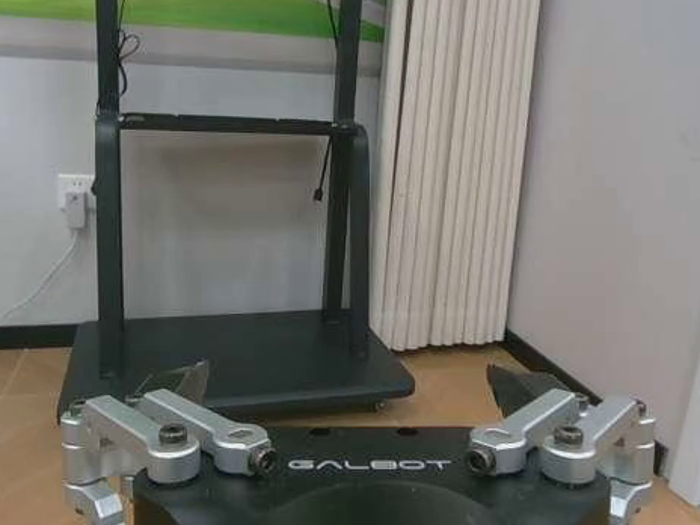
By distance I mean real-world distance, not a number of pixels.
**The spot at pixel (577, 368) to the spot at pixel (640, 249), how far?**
Around 33.6 cm.

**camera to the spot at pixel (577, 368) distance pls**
Around 137.2 cm.

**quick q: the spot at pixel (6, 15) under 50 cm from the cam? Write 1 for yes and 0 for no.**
0

